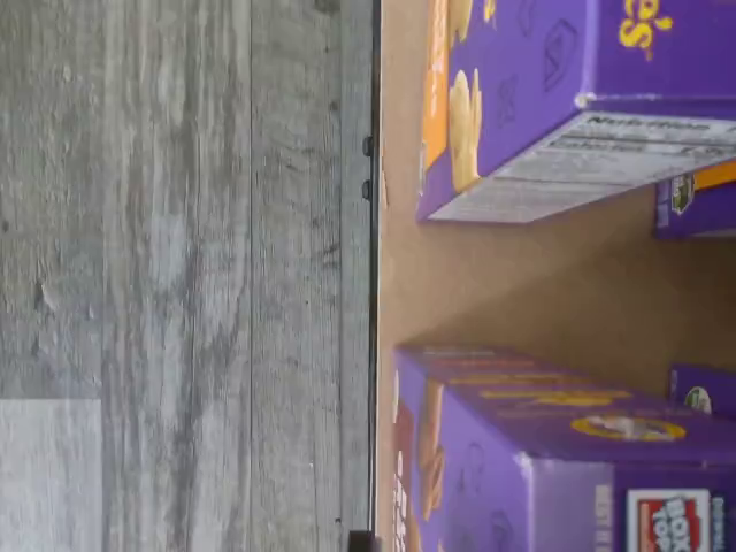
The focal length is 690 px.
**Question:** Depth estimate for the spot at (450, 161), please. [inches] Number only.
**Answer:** 8.4

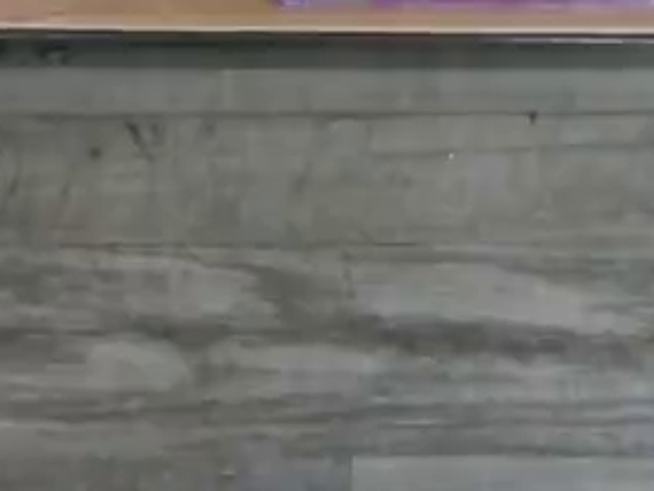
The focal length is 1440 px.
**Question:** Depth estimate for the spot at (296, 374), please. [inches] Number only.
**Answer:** 20.4

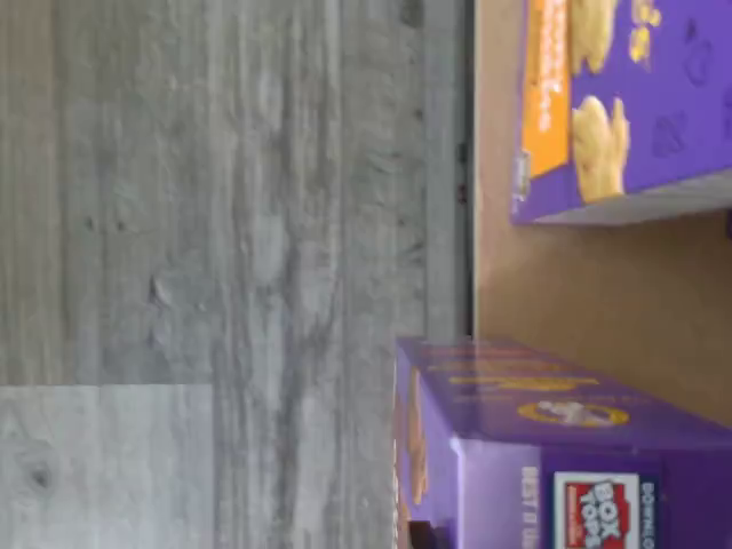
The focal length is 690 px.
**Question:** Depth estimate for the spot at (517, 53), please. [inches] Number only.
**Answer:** 13.0

